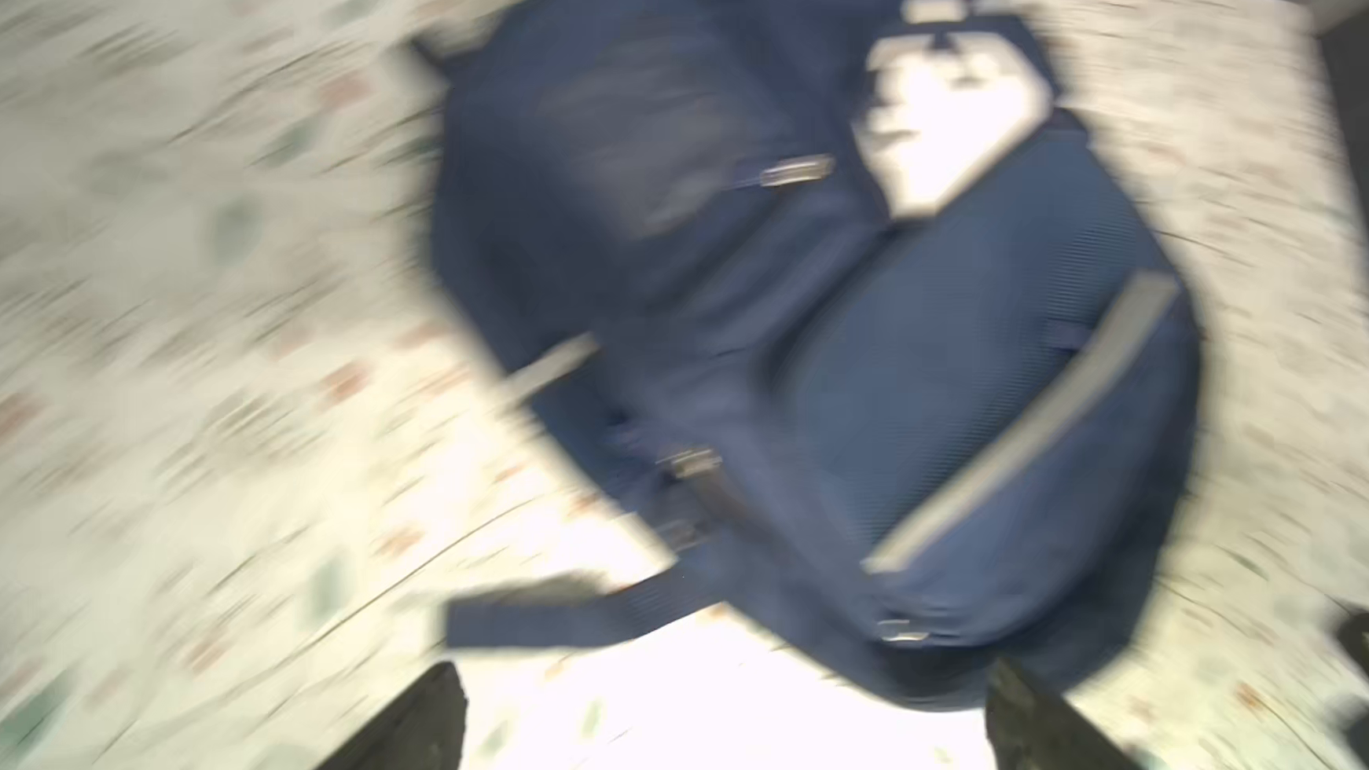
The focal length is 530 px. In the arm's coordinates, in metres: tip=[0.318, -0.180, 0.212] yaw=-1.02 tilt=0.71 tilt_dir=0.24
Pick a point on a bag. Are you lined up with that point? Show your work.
Bag: at (782, 283)
Where the gripper would land if it went straight down: (621, 565)
Gap right in the image ~ 0.063 m
Gap up in the image ~ 0.123 m
Image right, in the arm's axes = (cos(yaw), sin(yaw)) = (cos(-1.02), sin(-1.02)) = (0.523, -0.852)
Image up, in the arm's axes = (-sin(yaw), cos(yaw)) = (0.852, 0.523)
Move = gap right * image right + gap up * image up = 0.063 * (0.523, -0.852) + 0.123 * (0.852, 0.523) = (0.138, 0.011) m
New position = tip + move = (0.318, -0.180) + (0.138, 0.011) = (0.456, -0.169) m
Distance to move = sqrt(0.138**2 + 0.011**2) = 0.138 m
Lined up (within 0.02 m)? 0.138 >= 0.02, so no
